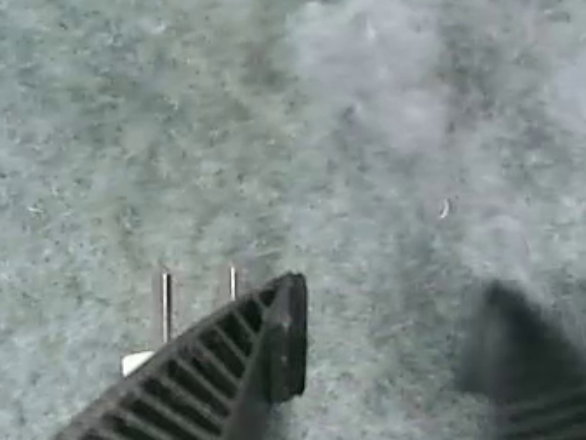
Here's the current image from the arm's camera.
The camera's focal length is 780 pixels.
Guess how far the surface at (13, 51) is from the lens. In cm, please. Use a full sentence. The surface at (13, 51) has a depth from the camera of 16cm.
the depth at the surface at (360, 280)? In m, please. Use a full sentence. The z-distance from the camera to the surface at (360, 280) is 0.14m.
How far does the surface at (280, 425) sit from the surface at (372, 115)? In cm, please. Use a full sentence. The estimated distance from the surface at (280, 425) to the surface at (372, 115) is 6cm.
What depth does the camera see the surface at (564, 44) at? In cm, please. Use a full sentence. The camera is separated from the surface at (564, 44) by 13cm.
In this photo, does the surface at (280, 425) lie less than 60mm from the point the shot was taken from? No.
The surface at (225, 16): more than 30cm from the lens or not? No.
